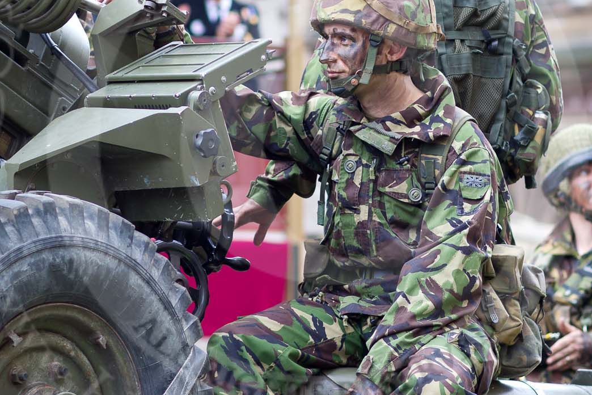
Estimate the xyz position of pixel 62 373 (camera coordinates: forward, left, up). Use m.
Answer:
(4.83, 0.63, -0.48)

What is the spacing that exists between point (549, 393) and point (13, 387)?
2086 millimetres

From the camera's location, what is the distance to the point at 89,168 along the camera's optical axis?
5.25 meters

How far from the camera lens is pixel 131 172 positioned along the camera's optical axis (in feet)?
17.4

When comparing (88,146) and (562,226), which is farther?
(562,226)

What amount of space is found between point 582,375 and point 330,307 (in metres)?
1.40

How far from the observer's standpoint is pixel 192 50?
5571 mm

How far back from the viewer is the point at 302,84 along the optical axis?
6174mm

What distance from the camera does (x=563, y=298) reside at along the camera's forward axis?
25.8ft

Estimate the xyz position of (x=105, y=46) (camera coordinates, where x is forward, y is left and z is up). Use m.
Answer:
(5.50, 0.59, 0.47)

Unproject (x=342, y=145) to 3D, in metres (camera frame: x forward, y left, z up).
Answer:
(5.64, -0.15, 0.16)

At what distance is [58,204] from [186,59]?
84 centimetres

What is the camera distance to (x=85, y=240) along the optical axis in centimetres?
481

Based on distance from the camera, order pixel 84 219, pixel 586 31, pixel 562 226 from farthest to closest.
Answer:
pixel 586 31
pixel 562 226
pixel 84 219

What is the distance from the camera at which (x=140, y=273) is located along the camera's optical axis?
4.94m

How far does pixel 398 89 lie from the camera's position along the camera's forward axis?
5.59 metres

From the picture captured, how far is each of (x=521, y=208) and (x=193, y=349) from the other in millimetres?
14162

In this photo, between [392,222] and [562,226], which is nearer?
[392,222]

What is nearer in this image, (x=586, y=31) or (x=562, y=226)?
(x=562, y=226)

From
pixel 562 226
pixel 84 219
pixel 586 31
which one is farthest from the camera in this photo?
pixel 586 31

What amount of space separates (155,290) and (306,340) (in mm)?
701

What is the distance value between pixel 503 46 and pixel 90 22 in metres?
1.52

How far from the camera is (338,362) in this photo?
18.4 feet
